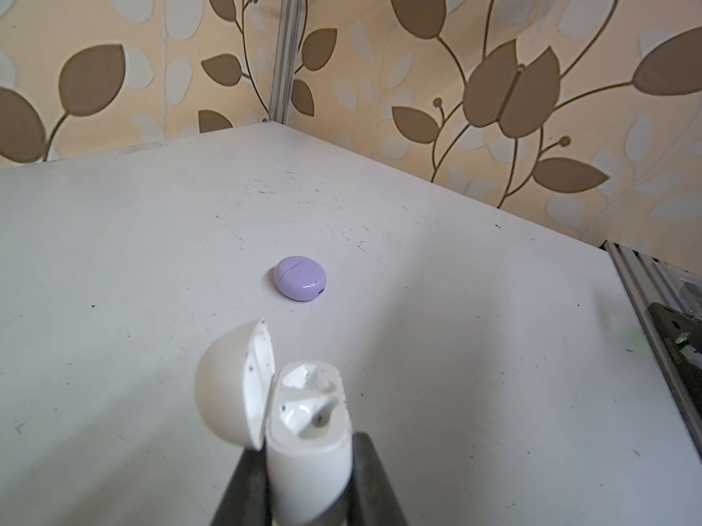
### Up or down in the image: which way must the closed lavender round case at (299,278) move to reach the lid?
Down

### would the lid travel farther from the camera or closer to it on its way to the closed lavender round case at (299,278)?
Farther

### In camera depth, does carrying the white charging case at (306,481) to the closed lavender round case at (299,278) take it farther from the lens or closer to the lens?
Farther

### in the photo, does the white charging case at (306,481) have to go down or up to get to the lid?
Up

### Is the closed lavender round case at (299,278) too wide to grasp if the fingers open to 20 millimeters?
Yes

